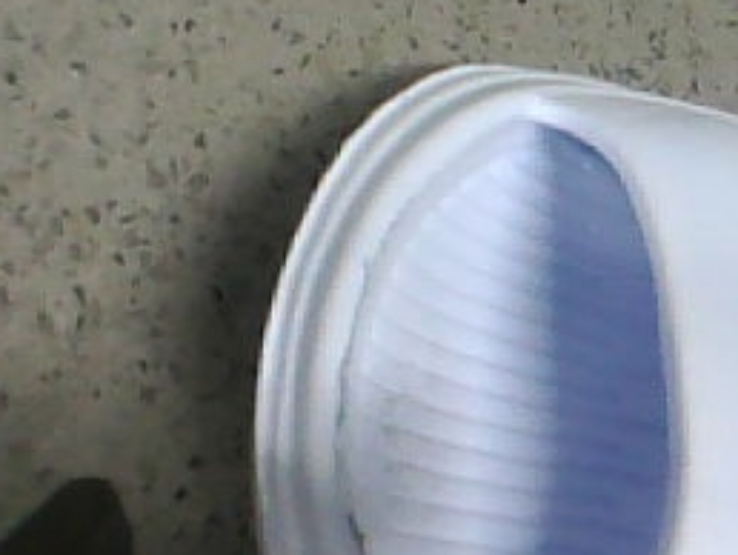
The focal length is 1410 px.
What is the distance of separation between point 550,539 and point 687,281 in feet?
0.125

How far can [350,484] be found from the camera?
0.536ft

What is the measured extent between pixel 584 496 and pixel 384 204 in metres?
0.047

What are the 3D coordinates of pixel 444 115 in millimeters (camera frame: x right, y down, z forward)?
(10, -22, 188)

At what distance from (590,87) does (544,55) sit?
0.086 feet

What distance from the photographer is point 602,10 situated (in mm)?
246

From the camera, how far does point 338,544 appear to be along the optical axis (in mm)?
160

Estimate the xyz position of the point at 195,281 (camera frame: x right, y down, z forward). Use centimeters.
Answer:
(-2.3, 0.0, 19.4)

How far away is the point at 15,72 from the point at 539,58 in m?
0.090

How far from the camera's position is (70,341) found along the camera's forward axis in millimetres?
183

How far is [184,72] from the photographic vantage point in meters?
0.199

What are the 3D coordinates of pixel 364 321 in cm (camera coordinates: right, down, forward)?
(0.0, 0.5, 17.4)

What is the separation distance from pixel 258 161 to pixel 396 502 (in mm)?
56

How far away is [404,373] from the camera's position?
18.2 centimetres

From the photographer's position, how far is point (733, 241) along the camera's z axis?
0.190 m

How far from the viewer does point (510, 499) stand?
18.7 centimetres

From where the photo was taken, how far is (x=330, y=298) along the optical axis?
6.59 inches
